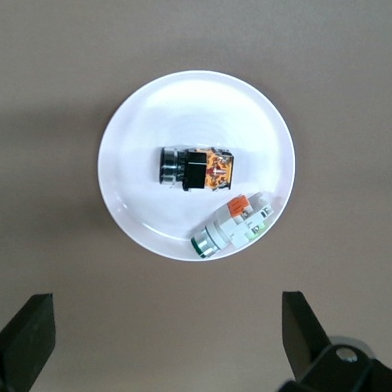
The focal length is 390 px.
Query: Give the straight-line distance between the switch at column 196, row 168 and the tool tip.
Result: 191 mm
